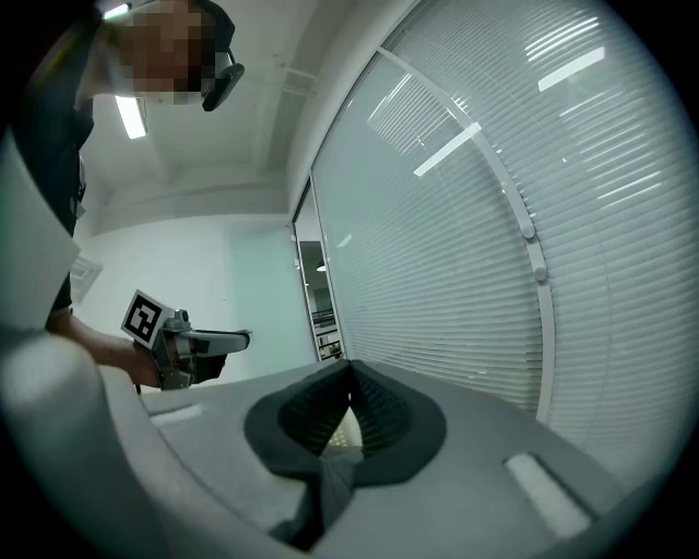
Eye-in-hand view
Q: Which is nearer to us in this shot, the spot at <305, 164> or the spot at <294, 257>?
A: Looking at the spot at <305, 164> and the spot at <294, 257>, what sits nearer the lens is the spot at <305, 164>.
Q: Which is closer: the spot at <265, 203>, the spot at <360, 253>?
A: Of the spot at <265, 203> and the spot at <360, 253>, the camera is closer to the spot at <360, 253>.
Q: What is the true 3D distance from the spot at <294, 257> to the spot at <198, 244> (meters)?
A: The segment joining the spot at <294, 257> and the spot at <198, 244> has a length of 1.25 meters.
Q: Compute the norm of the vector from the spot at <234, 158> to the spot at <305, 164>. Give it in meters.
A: From the spot at <234, 158> to the spot at <305, 164> it is 1.58 meters.
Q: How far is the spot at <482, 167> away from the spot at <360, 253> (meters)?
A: distance from the spot at <482, 167> to the spot at <360, 253> is roughly 0.65 meters
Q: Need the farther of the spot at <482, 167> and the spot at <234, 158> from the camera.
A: Comparing how far the spot at <482, 167> and the spot at <234, 158> are from the camera, the farther is the spot at <234, 158>.
